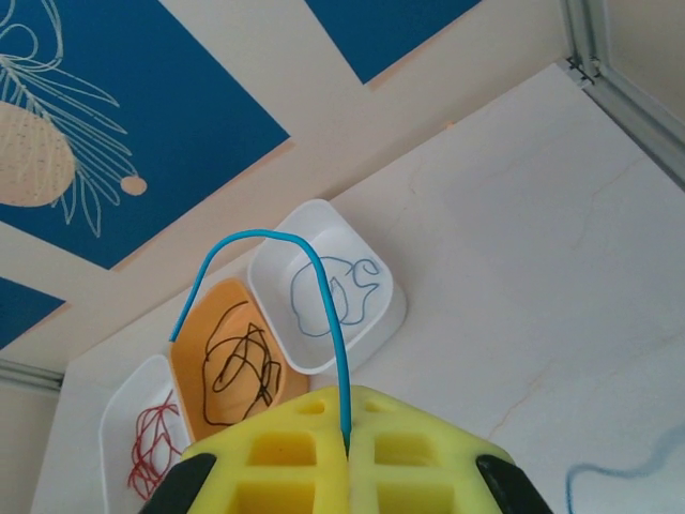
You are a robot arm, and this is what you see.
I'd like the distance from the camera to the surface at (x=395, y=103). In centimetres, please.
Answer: 59.0 centimetres
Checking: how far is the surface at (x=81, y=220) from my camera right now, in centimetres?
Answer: 64.6 centimetres
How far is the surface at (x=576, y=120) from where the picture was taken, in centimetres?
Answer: 50.2 centimetres
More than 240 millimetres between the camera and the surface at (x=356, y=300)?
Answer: Yes
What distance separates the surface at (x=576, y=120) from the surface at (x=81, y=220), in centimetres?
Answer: 70.8 centimetres
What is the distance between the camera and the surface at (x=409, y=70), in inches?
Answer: 21.9 inches
